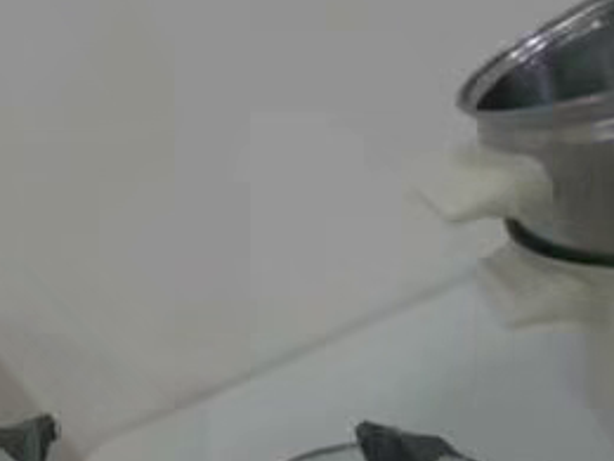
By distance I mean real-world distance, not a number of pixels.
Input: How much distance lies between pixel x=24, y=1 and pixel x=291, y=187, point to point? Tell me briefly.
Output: About 12.0 inches, straight-line.
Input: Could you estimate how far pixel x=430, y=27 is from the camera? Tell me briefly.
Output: 28.2 inches from the camera.
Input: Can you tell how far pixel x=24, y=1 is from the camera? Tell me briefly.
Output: That's 27.2 inches.
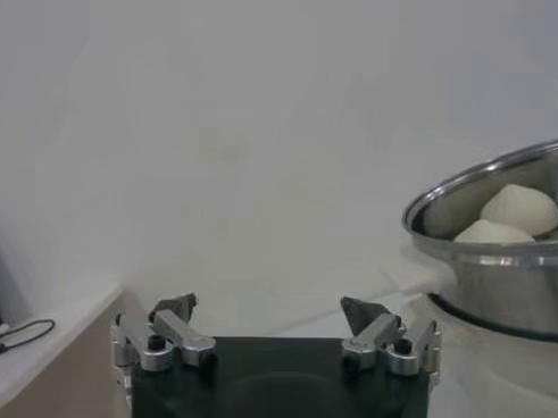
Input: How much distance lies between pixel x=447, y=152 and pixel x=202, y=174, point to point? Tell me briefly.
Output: About 17.3 inches, straight-line.
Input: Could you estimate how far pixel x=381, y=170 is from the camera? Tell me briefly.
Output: 26.9 inches from the camera.
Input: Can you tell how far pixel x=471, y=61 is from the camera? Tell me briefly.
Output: That's 25.3 inches.
